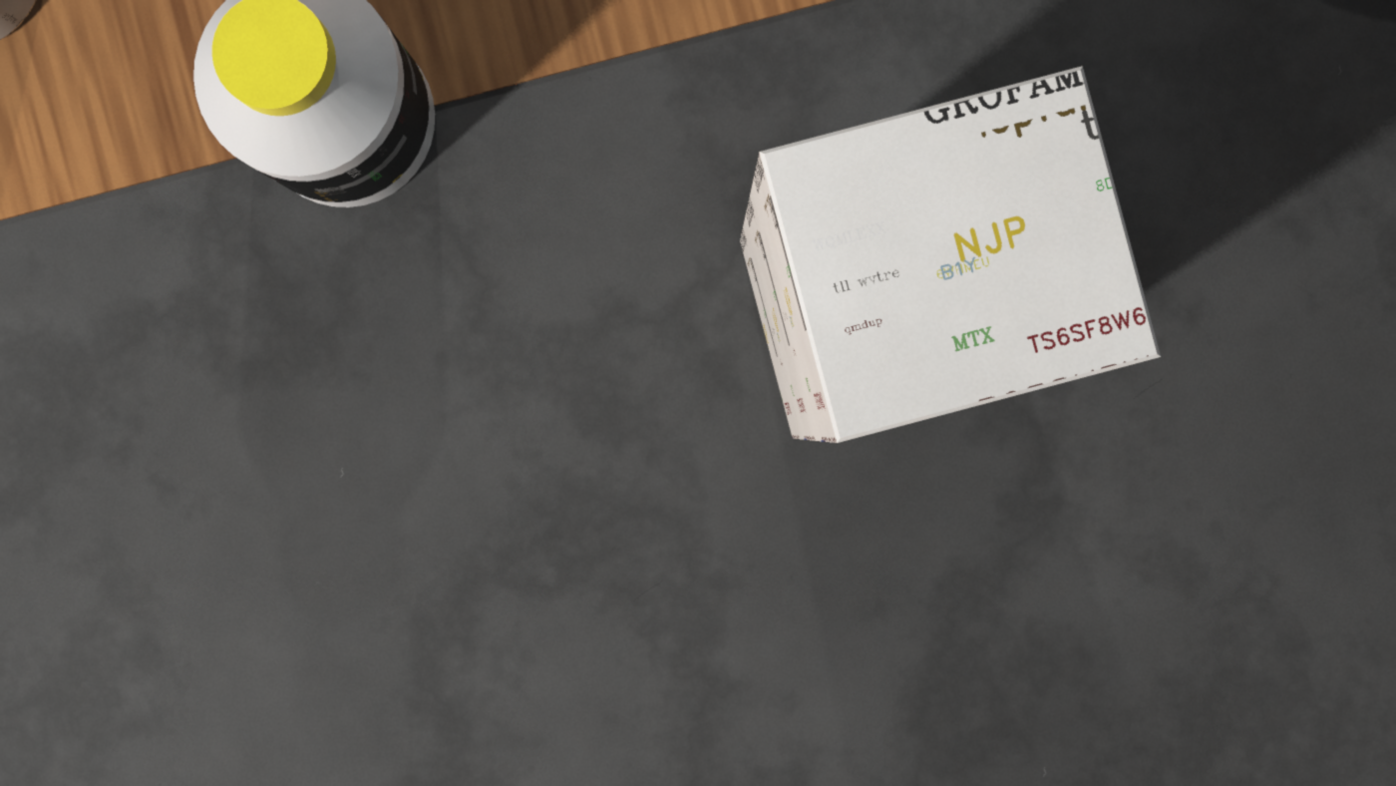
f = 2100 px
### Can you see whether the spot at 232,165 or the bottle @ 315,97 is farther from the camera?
spot at 232,165

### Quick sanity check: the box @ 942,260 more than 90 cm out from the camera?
no

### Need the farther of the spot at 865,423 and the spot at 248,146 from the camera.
spot at 248,146

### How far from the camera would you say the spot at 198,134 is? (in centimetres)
66.0

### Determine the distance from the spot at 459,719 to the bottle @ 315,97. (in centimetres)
21.1

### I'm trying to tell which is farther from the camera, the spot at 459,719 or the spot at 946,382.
spot at 459,719

